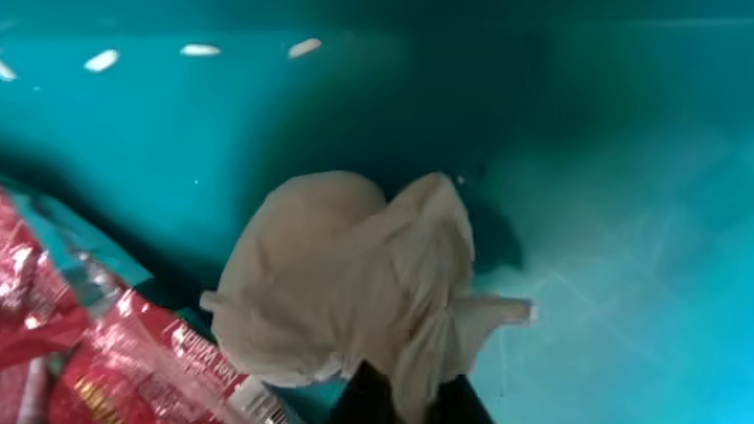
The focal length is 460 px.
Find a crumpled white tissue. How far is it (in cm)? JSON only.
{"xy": [340, 277], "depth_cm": 8.5}
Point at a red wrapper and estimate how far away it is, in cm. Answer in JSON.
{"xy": [55, 326], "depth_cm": 10.3}
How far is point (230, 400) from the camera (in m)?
0.103
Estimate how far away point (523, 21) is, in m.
0.077
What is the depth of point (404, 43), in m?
0.082
